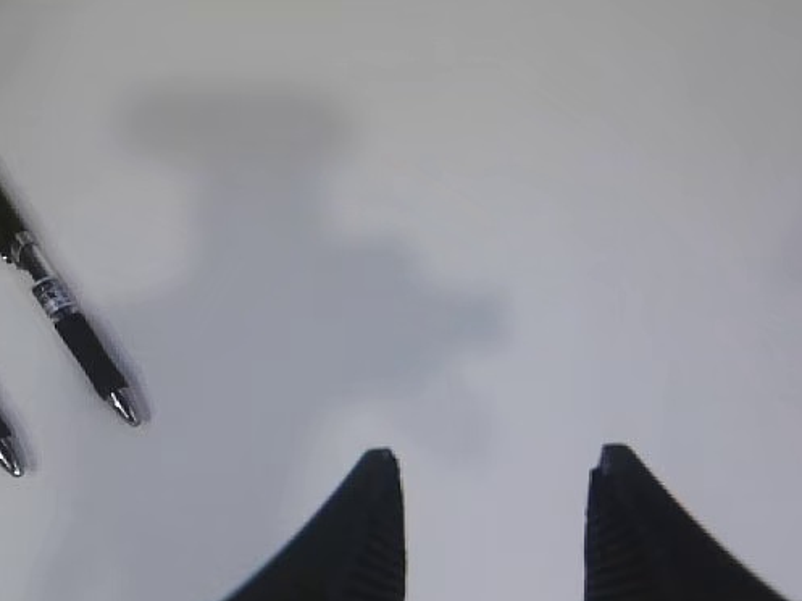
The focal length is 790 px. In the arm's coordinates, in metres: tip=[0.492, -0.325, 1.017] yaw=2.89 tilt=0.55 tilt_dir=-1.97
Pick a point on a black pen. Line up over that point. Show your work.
Black pen: pixel (0, 220)
Where the gripper would land: (435, 423)
Gap right in the picture ≈ -0.184 m
Gap up in the picture ≈ 0.088 m
Picture right, in the arm's axes = (cos(yaw), sin(yaw)) = (cos(2.89), sin(2.89)) = (-0.969, 0.249)
Picture up, in the arm's axes = (-sin(yaw), cos(yaw)) = (-0.249, -0.969)
Move = gap right · picture right + gap up · picture up = -0.184 · (-0.969, 0.249) + 0.088 · (-0.249, -0.969) = (0.156, -0.131) m
New position = tip + move = (0.492, -0.325) + (0.156, -0.131) = (0.648, -0.456) m
Distance to move = √(0.156² + (-0.131)²) = 0.204 m
Already lined up (within 0.02 m)? 0.204 ≥ 0.02, so no
